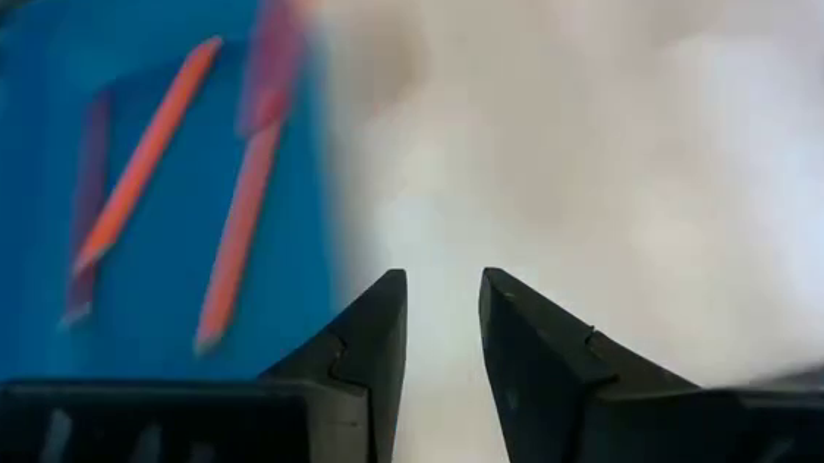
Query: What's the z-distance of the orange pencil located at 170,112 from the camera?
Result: Depth: 31.6 cm.
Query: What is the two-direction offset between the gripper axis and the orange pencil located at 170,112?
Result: I'd say 16.5 cm left and 0.7 cm up.
